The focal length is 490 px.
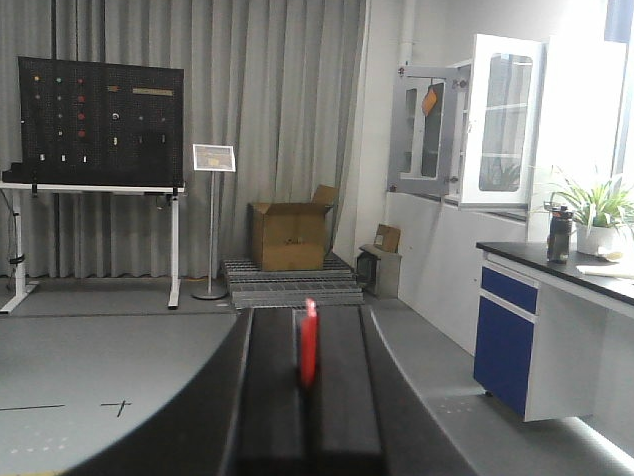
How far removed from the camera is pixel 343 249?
4.353 meters

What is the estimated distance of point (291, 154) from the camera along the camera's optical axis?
13.447 feet

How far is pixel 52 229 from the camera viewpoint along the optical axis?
3.693m

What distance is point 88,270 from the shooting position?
12.524ft

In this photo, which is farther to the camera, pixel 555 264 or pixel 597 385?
pixel 597 385

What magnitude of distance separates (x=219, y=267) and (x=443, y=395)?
2.226 metres

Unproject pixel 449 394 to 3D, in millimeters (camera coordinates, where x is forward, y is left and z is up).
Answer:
(2437, -633, -749)

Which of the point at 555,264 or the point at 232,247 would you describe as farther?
the point at 232,247

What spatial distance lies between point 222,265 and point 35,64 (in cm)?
188.5

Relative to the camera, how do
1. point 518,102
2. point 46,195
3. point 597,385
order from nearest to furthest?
point 597,385, point 518,102, point 46,195

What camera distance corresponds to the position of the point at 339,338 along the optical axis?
9.5 centimetres

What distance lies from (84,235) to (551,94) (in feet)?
10.715

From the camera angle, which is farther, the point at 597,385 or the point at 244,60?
the point at 244,60

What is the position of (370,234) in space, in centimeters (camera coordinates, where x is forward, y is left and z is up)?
(428.1, -46.0, 3.0)

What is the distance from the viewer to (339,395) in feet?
0.267

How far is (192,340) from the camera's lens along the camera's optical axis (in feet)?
9.376

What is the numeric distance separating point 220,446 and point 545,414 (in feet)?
7.745

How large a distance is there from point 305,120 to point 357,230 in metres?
1.031

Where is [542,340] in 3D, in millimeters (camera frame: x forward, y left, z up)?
(2039, -901, -409)

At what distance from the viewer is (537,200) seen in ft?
7.867

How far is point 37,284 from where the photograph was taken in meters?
3.638

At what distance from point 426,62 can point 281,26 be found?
3.990 ft

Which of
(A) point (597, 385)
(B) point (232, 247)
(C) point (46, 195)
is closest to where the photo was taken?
(A) point (597, 385)
